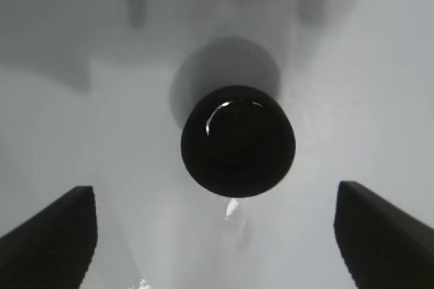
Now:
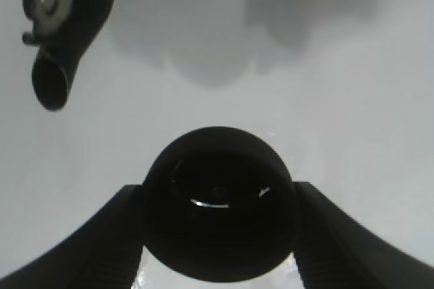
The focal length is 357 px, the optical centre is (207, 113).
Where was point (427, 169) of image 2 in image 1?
out of view
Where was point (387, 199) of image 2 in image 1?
[355, 30]
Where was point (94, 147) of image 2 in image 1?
[22, 112]
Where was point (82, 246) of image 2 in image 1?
on the gripper
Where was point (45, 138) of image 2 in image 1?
out of view
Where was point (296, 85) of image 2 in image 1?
out of view
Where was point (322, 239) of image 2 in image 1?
on the gripper
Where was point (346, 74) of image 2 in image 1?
out of view
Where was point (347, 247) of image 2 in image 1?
on the gripper
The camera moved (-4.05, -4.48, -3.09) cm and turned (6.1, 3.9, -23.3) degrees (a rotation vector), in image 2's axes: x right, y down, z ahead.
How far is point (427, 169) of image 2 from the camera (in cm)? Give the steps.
Match in image 1: out of view, so can't triangulate
Depth ≈ 21.2 cm
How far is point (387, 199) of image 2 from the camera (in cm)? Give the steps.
Match in image 1: (355, 30)
Lens distortion: small
Without the rotation = (355, 30) rotated by (-6.1, -3.9, 23.3) degrees = (339, 128)
Parallax in y = 128 - 199 = -71 px
Pixels from centre = 128 - 113 = 15 px
Depth = (focal length * move down - pixels from centre * move ahead) / parallax = (357 * (-4.48) - 15 * (-3.09)) / (-71) = (-1599.36 - (-46.35)) / (-71) = -1553.01 / (-71) = 21.9 cm
